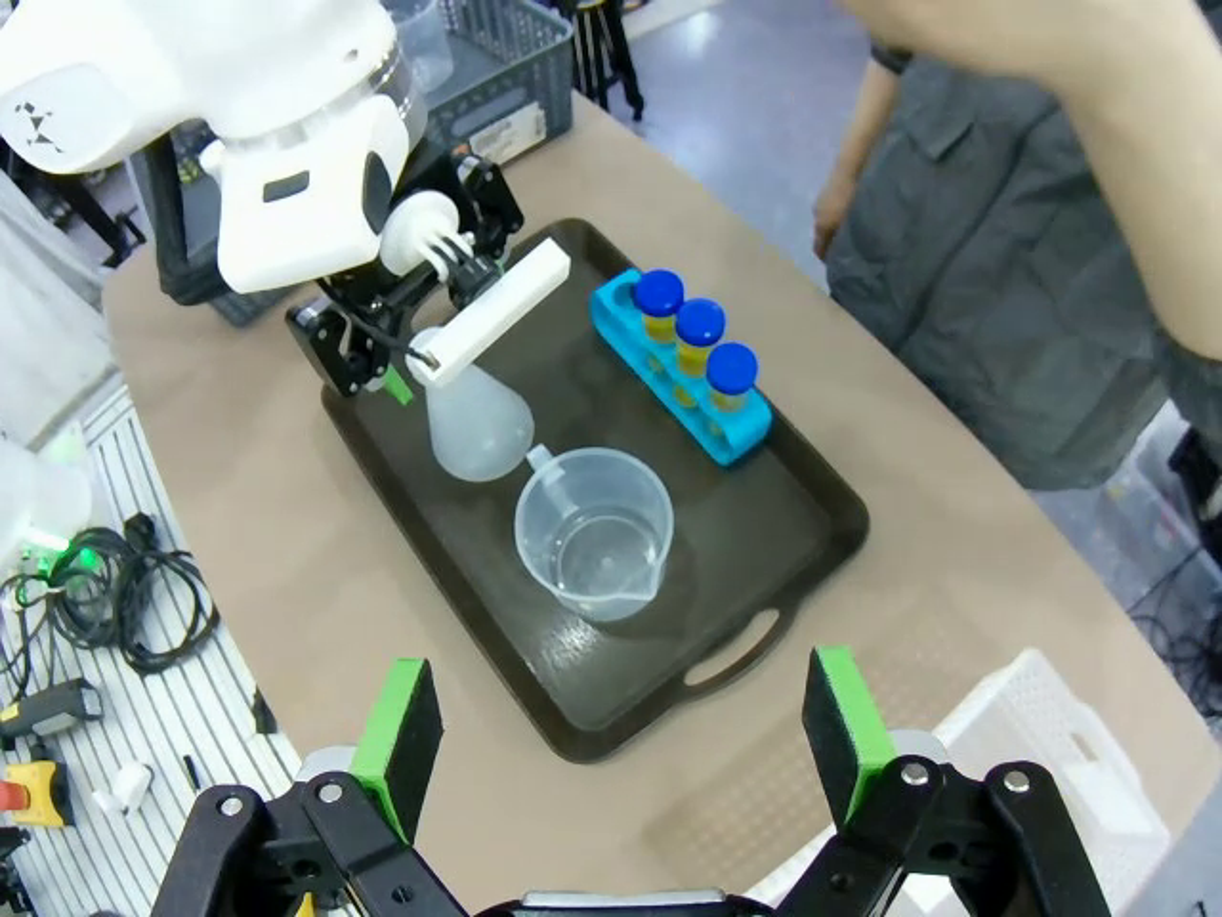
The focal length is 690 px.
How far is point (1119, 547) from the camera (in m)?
1.32
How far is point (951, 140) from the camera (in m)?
0.46
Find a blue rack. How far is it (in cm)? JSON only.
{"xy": [728, 434], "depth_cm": 48.8}
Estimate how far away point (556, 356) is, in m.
0.58
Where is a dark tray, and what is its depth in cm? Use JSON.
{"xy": [766, 526], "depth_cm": 51.9}
